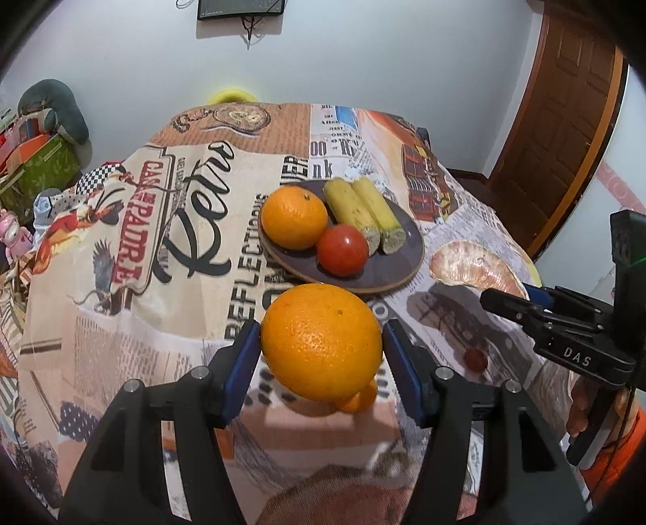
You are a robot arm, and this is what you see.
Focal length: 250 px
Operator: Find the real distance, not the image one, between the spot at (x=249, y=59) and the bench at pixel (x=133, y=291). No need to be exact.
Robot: ~123 centimetres.
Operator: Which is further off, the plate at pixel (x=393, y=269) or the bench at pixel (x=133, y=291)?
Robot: The plate.
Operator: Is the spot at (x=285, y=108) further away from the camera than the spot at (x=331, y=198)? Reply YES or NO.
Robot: YES.
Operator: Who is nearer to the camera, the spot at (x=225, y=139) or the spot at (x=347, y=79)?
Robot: The spot at (x=225, y=139).
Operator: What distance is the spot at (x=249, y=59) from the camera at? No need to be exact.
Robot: ~87 centimetres.
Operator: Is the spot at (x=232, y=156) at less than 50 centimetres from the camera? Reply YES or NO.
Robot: YES.
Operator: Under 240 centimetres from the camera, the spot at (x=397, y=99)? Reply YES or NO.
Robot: YES.
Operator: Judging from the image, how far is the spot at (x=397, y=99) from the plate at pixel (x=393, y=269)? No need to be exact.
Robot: ~143 centimetres.
